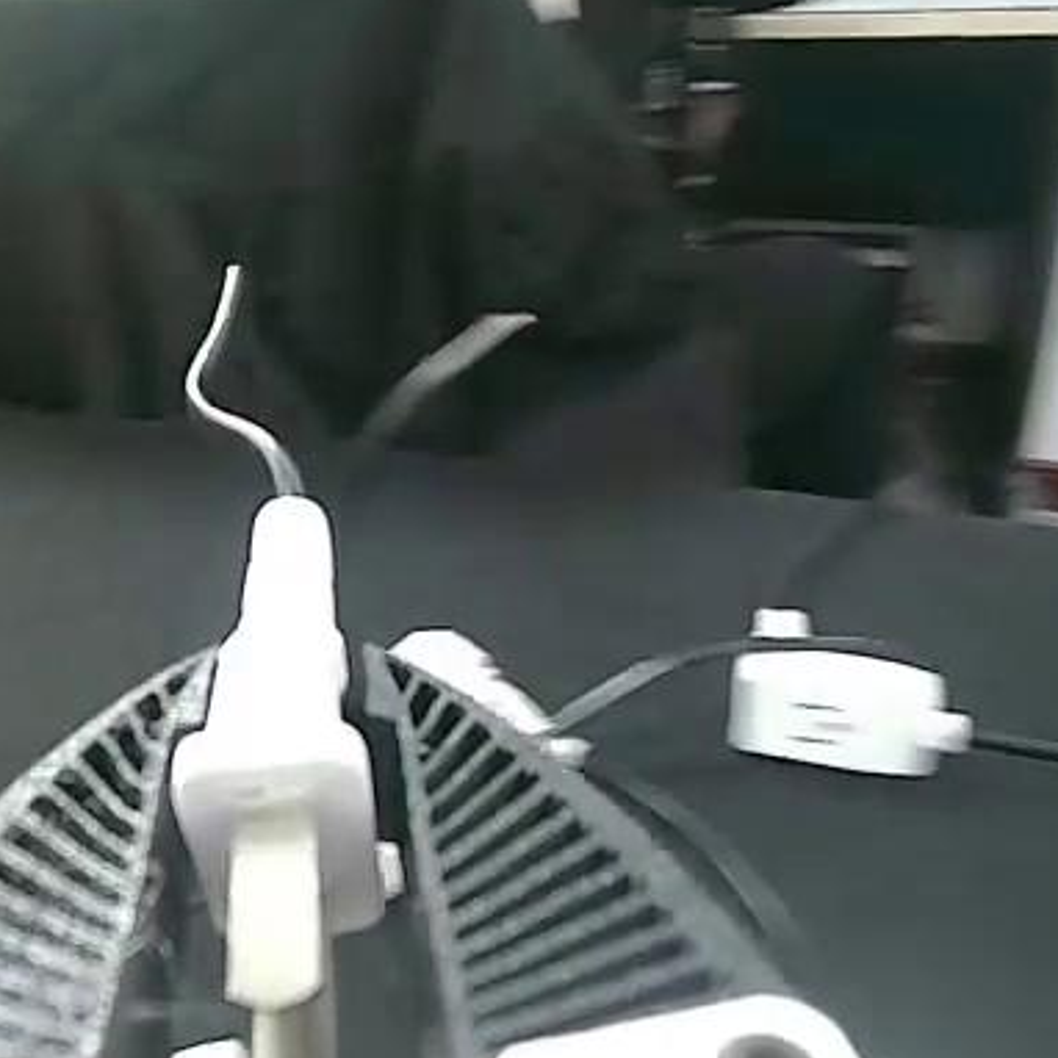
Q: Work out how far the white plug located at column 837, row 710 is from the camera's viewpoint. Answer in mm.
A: About 354 millimeters.
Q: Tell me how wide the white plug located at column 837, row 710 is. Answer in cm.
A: Roughly 3.3 centimeters.
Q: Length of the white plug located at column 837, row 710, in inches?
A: My estimate is 2.7 inches.
